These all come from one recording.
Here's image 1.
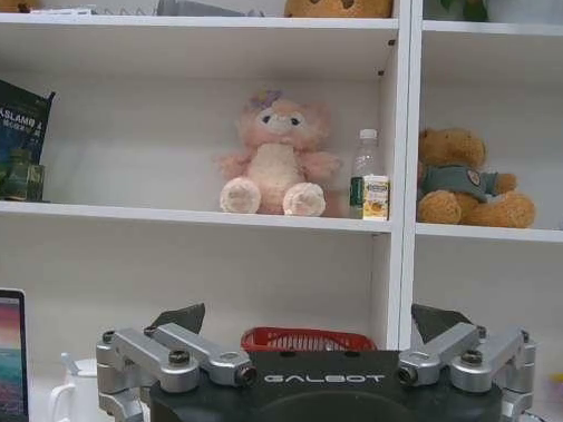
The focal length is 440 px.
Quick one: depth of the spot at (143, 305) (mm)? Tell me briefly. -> Looks like 967 millimeters.
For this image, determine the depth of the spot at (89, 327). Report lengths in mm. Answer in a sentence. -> The spot at (89, 327) sits about 971 millimeters away.
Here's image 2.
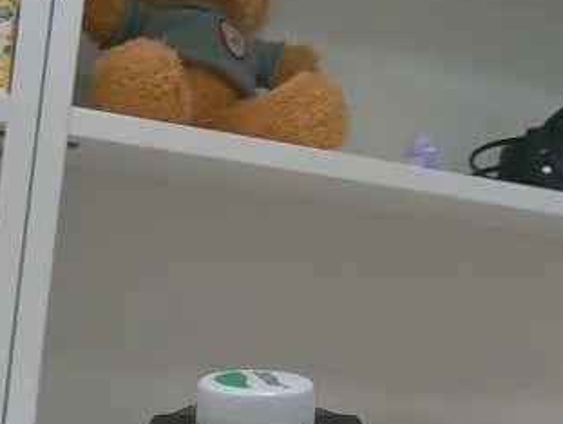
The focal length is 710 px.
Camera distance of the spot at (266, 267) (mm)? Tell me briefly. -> Around 744 millimeters.
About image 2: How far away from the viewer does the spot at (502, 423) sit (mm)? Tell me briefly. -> Depth: 850 millimeters.
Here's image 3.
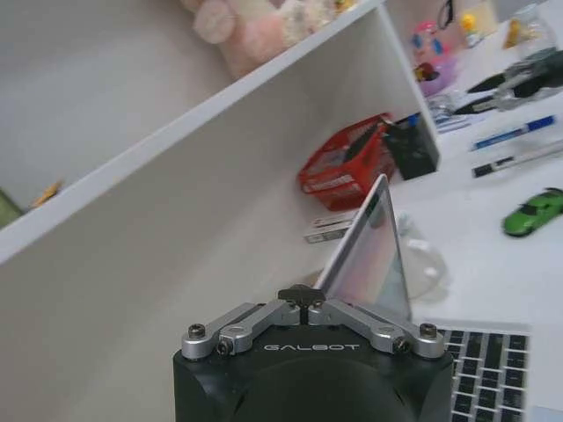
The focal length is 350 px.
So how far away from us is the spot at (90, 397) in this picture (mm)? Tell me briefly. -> Close to 451 millimeters.
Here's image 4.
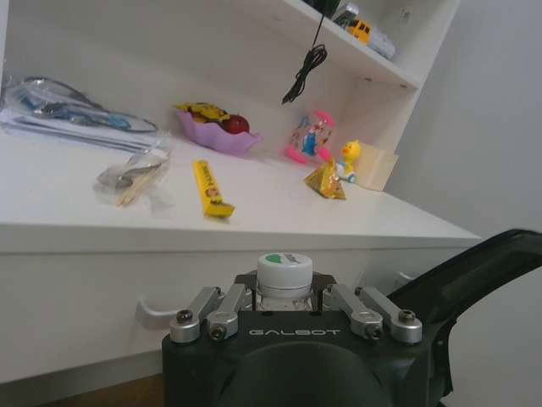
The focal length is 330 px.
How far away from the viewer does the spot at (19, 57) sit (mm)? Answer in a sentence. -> That's 620 millimeters.
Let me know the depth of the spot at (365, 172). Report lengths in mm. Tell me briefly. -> Estimated at 970 millimeters.
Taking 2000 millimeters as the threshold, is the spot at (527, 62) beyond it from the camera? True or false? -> False
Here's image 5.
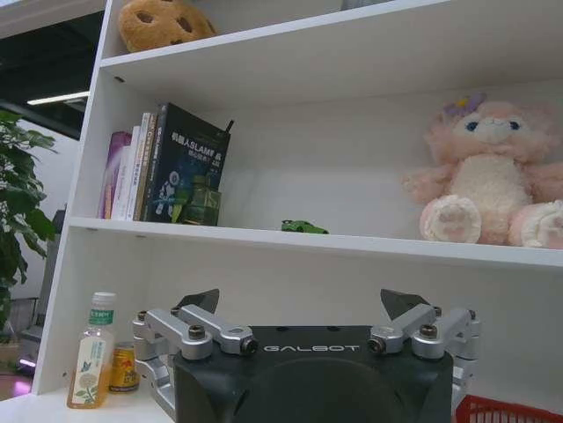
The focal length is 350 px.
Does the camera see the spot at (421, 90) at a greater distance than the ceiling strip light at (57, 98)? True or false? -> False
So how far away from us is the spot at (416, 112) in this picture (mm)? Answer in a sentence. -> The spot at (416, 112) sits about 678 millimeters away.
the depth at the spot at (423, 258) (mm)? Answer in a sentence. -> The camera is 477 millimeters from the spot at (423, 258).
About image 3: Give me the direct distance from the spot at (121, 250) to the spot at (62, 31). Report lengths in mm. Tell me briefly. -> approx 337 millimeters
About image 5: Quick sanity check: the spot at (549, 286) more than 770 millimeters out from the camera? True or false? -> False
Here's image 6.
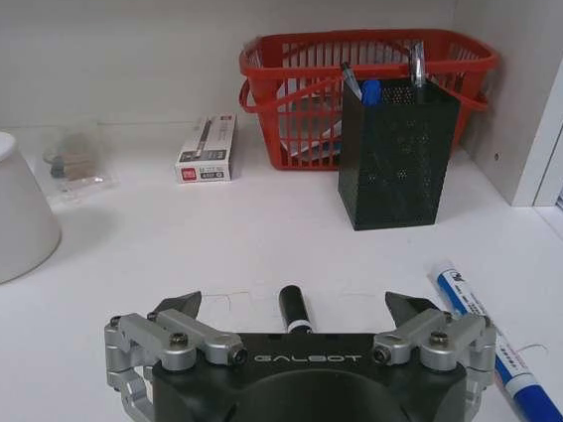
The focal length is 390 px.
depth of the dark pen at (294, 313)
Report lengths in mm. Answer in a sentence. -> It's roughly 243 millimeters from the lens.
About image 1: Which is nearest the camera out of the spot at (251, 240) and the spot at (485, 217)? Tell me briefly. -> Should be the spot at (485, 217).
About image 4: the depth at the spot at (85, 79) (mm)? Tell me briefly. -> Depth: 695 millimeters.
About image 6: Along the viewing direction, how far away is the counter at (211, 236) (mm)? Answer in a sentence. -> The counter at (211, 236) sits about 336 millimeters away.
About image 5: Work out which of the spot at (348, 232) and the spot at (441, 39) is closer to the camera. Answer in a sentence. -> I'd say the spot at (441, 39).
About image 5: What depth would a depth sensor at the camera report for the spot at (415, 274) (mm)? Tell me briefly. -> Approximately 636 millimeters.
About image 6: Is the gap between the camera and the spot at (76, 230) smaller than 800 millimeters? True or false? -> True
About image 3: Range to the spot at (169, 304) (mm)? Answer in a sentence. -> That's 551 millimeters.
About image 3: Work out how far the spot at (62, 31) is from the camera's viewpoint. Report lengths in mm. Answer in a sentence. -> That's 510 millimeters.
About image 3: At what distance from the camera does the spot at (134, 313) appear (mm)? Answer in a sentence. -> The camera is 510 millimeters from the spot at (134, 313).
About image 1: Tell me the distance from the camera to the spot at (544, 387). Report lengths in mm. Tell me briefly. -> Maybe 899 millimeters.
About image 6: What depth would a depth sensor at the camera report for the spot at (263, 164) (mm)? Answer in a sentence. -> It's roughly 443 millimeters from the lens.
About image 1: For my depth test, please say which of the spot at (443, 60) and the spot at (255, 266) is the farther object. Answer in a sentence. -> The spot at (255, 266) is further away.
